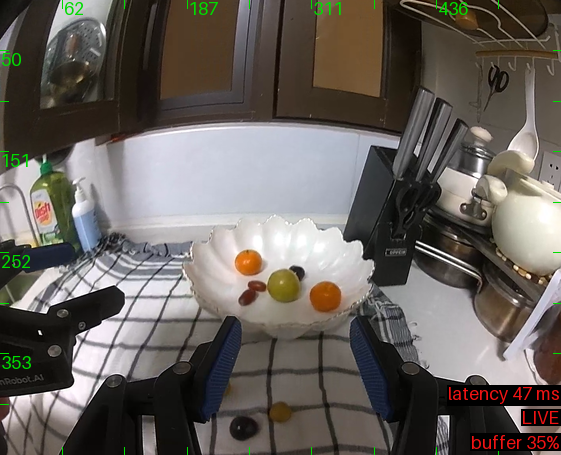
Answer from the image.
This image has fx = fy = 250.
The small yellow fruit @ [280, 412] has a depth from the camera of 18.5 centimeters.
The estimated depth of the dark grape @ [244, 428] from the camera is 16.4 centimeters.
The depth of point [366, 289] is 29.4 centimeters.
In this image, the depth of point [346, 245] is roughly 41.0 centimeters.
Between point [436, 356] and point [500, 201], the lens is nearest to point [500, 201].
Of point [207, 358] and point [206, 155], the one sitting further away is point [206, 155].
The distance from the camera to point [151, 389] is 6.1 centimeters.
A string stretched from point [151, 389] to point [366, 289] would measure 28.1 centimeters.
